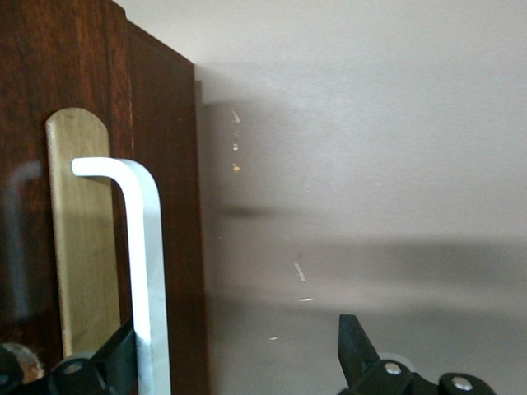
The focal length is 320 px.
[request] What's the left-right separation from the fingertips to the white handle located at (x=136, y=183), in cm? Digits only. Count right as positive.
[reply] -3.9
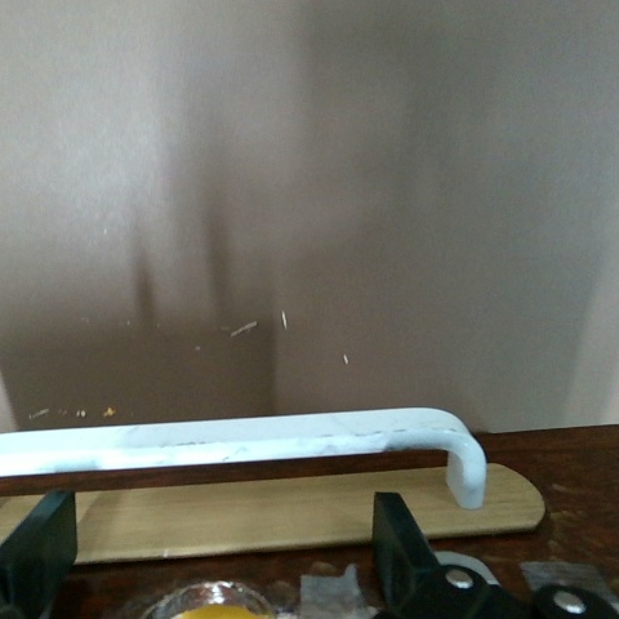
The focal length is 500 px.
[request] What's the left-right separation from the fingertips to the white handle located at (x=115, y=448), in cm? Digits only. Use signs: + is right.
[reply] -3.5
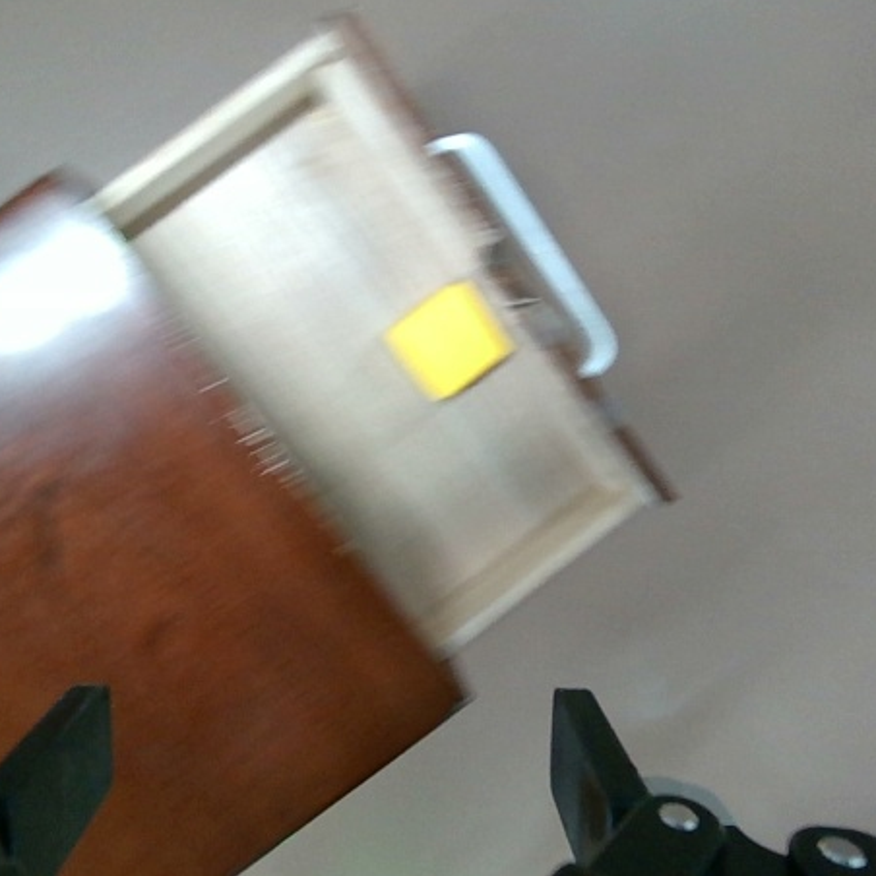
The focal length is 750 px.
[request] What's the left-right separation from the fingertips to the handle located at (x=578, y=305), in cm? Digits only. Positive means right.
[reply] +13.1
